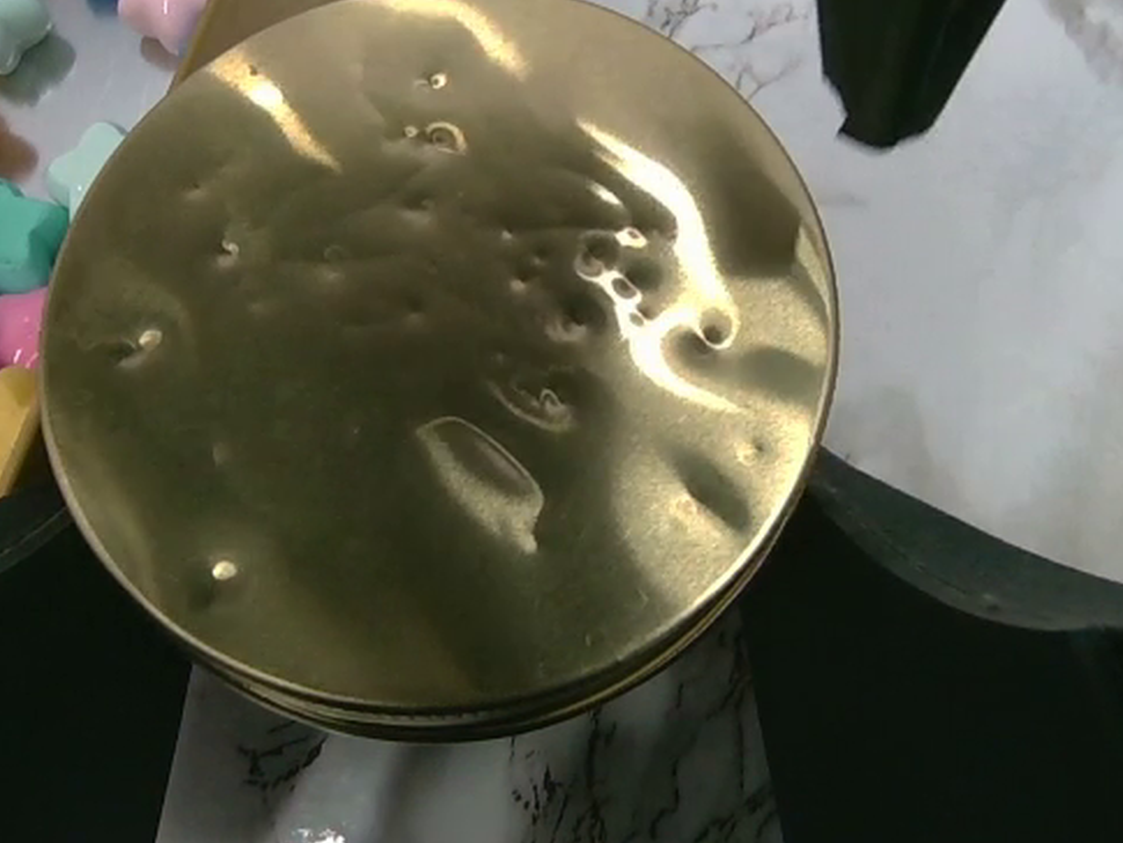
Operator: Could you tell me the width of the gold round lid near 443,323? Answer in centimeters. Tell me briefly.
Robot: Edge to edge, the gold round lid near 443,323 spans 7.8 centimeters.
